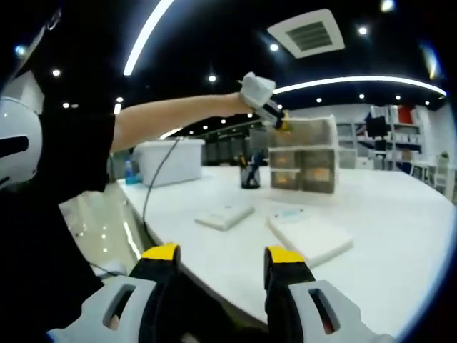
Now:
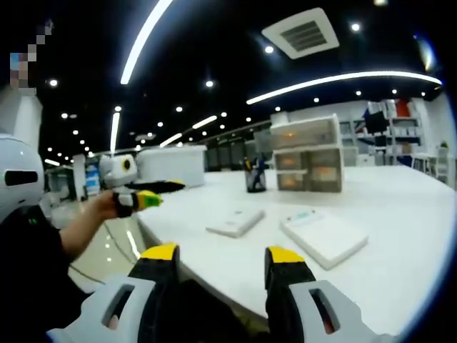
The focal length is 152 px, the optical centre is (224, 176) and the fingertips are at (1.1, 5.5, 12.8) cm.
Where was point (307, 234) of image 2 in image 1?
[292, 232]
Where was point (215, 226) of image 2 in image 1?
[203, 219]
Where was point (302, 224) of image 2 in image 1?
[289, 221]
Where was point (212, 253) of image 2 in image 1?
[198, 244]
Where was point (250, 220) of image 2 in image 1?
[238, 215]
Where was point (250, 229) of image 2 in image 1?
[237, 224]
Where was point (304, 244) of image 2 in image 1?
[288, 241]
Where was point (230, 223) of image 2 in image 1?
[218, 216]
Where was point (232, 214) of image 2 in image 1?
[222, 208]
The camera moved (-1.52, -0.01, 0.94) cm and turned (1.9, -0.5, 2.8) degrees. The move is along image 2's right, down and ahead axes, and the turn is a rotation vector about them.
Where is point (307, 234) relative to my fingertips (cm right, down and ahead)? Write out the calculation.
Match in image 1: (292, 232)
Lens distortion: too large to triangulate
Estimated depth ≈ 18.3 cm
Right of the camera ≈ 12.0 cm
Down from the camera ≈ 8.4 cm
From the fingertips = (right, down, depth) − fingertips = (12.0, 8.4, 18.3) − (1.1, 5.5, 12.8) = (10.9, 2.9, 5.5) cm
Between the fingers? no
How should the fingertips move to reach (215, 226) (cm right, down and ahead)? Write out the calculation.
Match in image 1: (203, 219)
Lens distortion: small
Without the rotation = (203, 219) rotated by (-1.9, 0.5, -2.8) degrees = (206, 225)
Disparity in x = 206 − 215 = -9 px, too small to triangulate
Estimated depth ≈ 28.2 cm
Right of the camera ≈ -1.7 cm
Down from the camera ≈ 9.7 cm
From the fingertips = (right, down, depth) − fingertips = (-1.7, 9.7, 28.2) − (1.1, 5.5, 12.8) = (-2.8, 4.2, 15.4) cm
Between the fingers? no
